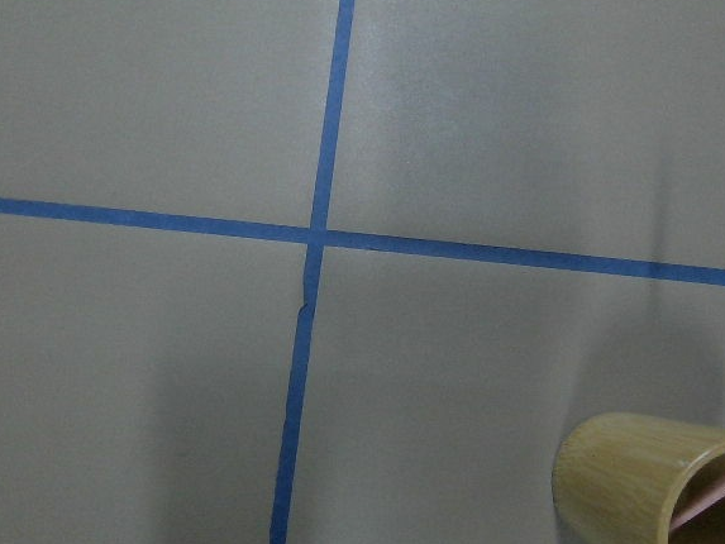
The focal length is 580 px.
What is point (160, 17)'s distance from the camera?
39.2 cm

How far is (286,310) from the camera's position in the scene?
359 mm

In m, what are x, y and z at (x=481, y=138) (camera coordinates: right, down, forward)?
(0.076, -0.085, 0.371)

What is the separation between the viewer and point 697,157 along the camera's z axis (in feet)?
1.20

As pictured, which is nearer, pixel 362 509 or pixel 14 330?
pixel 362 509

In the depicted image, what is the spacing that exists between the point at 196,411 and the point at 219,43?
0.772ft

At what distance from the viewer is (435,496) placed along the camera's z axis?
1.114 feet

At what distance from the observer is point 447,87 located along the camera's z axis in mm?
377

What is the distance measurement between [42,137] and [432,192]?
0.824ft

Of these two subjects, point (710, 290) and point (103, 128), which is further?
point (103, 128)

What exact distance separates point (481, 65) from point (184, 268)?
9.03 inches

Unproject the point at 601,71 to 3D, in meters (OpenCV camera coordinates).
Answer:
(0.154, -0.130, 0.376)

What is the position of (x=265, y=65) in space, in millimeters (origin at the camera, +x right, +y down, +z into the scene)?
(-63, -134, 384)

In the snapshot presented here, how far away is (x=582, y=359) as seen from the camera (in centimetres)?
34.8

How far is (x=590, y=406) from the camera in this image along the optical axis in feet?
1.13

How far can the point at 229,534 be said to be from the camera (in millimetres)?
340

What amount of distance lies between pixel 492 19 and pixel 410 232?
152 mm

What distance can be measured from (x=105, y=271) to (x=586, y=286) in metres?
0.30

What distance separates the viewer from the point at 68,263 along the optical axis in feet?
1.21

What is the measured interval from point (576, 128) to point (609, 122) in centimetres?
2.2
